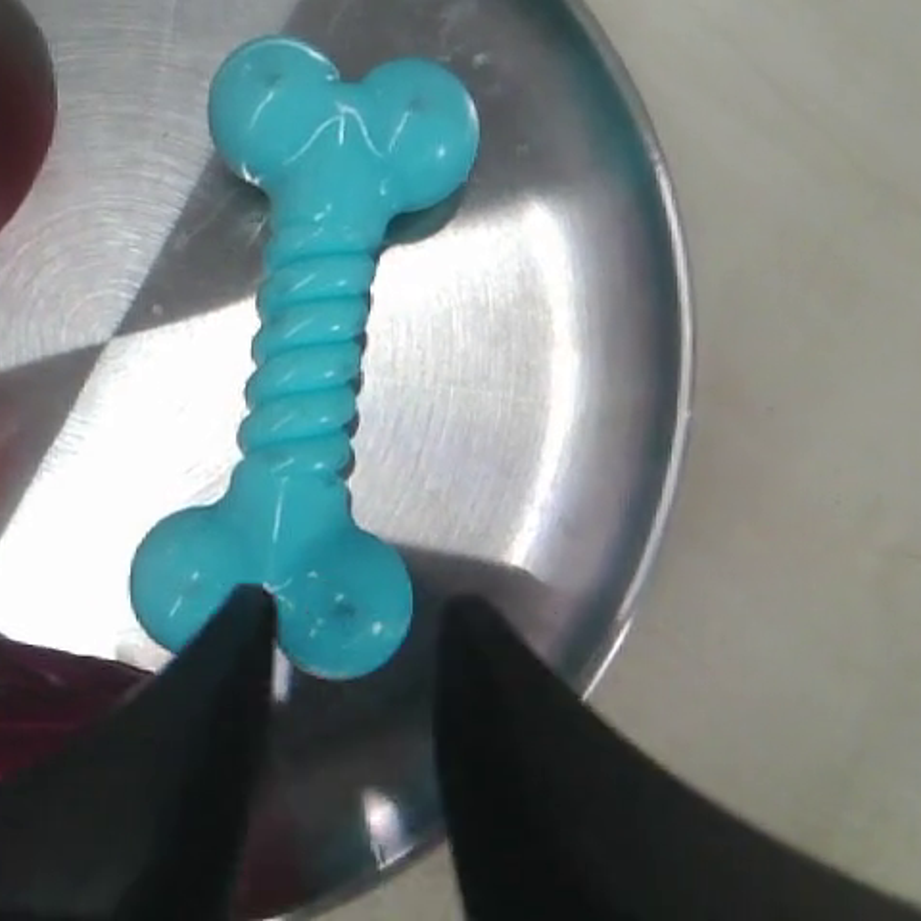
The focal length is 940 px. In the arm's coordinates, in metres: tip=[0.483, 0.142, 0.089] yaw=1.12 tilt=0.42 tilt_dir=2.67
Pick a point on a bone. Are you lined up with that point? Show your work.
Bone: at (342, 154)
Spot straight below the gripper: (335, 609)
Offset right in the image ≈ 0.001 m
Offset up in the image ≈ 0.095 m
Image right, in the arm's axes = (cos(yaw), sin(yaw)) = (cos(1.12), sin(1.12)) = (0.436, 0.900)
Image up, in the arm's axes = (-sin(yaw), cos(yaw)) = (-0.900, 0.436)
Move = offset right × image right + offset up × image up = 0.001 × (0.436, 0.900) + 0.095 × (-0.900, 0.436) = (-0.085, 0.042) m
New position = tip + move = (0.483, 0.142) + (-0.085, 0.042) = (0.398, 0.184) m
Distance to move = √((-0.085)² + 0.042²) = 0.095 m
Lined up (within 0.02 m)? 0.095 ≥ 0.02, so no
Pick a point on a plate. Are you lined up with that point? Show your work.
Plate: at (64, 288)
Spot straight below the gripper: (335, 609)
Offset right in the image ≈ -0.063 m
Offset up in the image ≈ 0.070 m
Image right, in the arm's axes = (cos(yaw), sin(yaw)) = (cos(1.12), sin(1.12)) = (0.436, 0.900)
Image up, in the arm's axes = (-sin(yaw), cos(yaw)) = (-0.900, 0.436)
Move = offset right × image right + offset up × image up = -0.063 × (0.436, 0.900) + 0.070 × (-0.900, 0.436) = (-0.090, -0.026) m
New position = tip + move = (0.483, 0.142) + (-0.090, -0.026) = (0.393, 0.116) m
Distance to move = √((-0.090)² + (-0.026)²) = 0.094 m
Lined up (within 0.02 m)? 0.094 ≥ 0.02, so no
